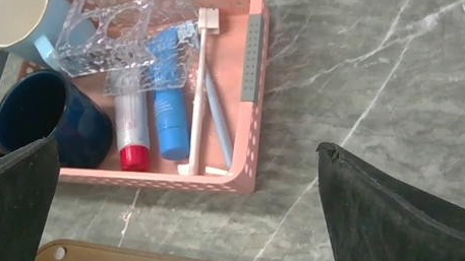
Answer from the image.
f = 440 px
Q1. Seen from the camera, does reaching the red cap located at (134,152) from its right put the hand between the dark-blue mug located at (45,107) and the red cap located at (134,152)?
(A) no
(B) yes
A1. (A) no

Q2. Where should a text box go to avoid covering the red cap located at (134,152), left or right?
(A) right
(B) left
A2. (A) right

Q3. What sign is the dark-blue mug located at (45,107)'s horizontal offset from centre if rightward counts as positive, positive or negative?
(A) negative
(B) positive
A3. (A) negative

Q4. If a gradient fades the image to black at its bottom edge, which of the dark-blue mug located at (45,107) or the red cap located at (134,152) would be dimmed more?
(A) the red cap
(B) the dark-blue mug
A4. (A) the red cap

